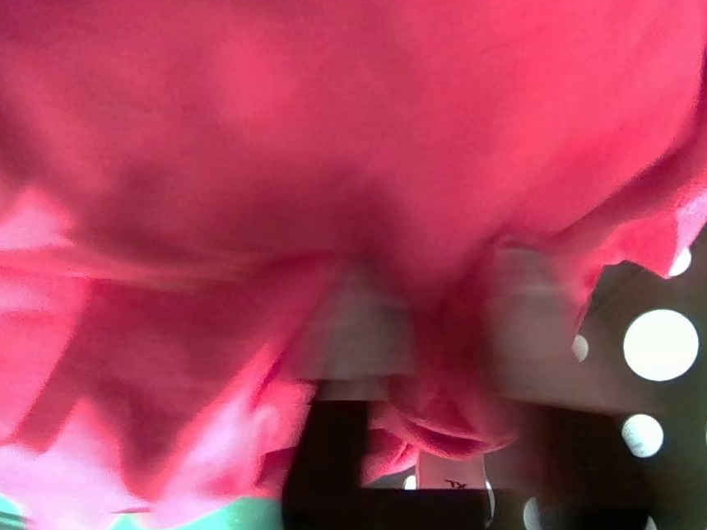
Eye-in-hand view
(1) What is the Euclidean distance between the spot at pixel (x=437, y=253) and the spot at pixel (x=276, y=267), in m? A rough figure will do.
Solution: 0.04 meters
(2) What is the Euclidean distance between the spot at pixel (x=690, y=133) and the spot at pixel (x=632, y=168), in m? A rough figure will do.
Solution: 0.02 meters
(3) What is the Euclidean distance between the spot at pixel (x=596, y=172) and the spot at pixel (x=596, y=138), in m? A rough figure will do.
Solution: 0.01 meters
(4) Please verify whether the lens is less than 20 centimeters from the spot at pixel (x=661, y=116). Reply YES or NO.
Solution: YES
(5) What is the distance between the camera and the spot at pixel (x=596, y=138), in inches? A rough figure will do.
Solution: 5 inches
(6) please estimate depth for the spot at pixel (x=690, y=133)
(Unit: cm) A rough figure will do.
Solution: 13 centimeters
